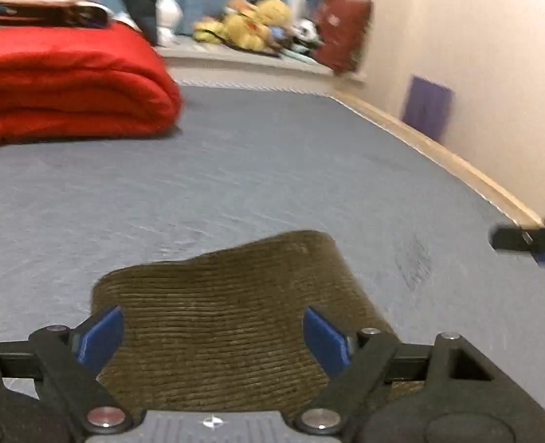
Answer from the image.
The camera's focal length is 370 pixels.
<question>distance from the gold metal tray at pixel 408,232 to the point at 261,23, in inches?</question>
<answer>I can't answer that: there isn't a gold metal tray in the photo.</answer>
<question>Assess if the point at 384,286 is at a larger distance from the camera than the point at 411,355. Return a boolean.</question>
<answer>True</answer>
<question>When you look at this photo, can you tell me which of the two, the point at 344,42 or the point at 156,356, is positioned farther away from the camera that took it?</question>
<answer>The point at 344,42.</answer>
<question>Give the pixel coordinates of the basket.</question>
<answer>I can't find the basket in this picture.</answer>
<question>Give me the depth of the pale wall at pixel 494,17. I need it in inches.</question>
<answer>47.4 inches.</answer>
